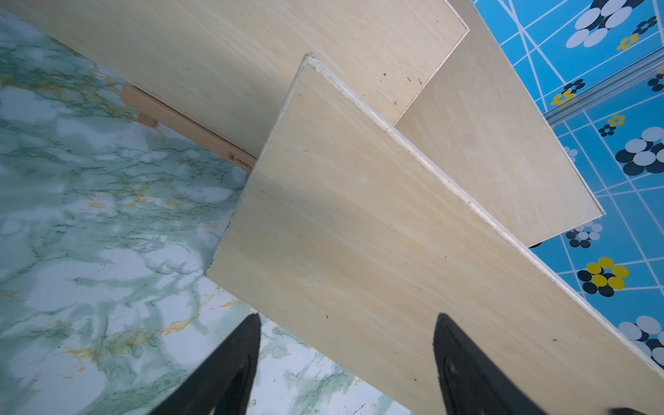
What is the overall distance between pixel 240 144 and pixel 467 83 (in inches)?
15.51

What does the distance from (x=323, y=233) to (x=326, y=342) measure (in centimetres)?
17.1

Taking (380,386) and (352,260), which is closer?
(352,260)

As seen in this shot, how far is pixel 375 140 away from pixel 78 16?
1.198 feet

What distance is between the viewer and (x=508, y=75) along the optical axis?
1.272 ft

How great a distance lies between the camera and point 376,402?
375 mm

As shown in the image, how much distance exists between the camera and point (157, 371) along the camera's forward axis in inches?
9.90

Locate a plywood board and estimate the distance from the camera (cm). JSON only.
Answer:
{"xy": [359, 233], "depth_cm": 19.2}

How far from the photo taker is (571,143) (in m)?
0.715

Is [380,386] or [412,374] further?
[380,386]

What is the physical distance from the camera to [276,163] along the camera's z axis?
0.174 m

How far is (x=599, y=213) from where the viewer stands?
0.375 meters

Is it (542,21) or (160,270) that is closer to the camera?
(160,270)

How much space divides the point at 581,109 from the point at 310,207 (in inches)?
36.90

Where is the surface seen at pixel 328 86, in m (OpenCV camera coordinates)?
(-0.009, -0.058, 0.133)

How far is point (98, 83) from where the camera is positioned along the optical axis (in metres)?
0.320

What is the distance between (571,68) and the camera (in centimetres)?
59.9

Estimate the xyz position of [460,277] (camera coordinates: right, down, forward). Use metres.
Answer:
(0.093, 0.062, 0.186)
